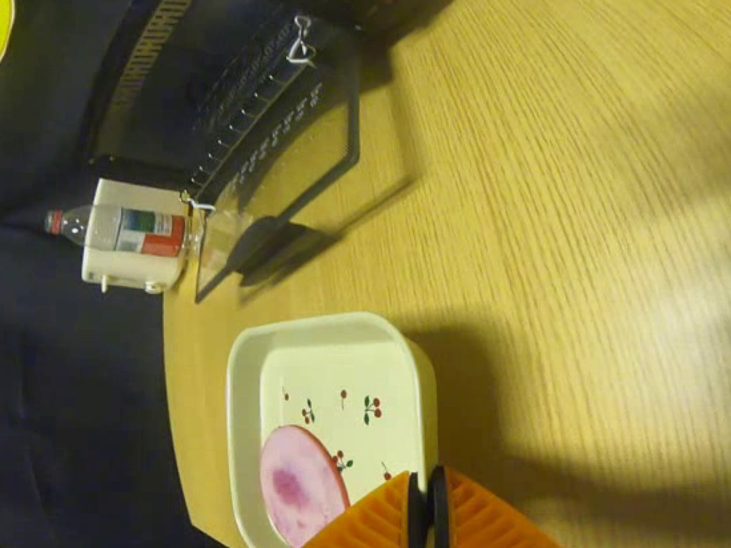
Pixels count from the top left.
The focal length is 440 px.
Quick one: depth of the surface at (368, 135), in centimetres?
28.1 cm.
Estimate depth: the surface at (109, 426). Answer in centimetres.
74.3 cm.
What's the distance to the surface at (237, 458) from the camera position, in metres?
0.242 m.
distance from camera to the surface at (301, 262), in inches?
12.7 in.
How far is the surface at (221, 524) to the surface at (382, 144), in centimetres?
51.5 cm.
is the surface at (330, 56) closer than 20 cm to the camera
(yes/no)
No.
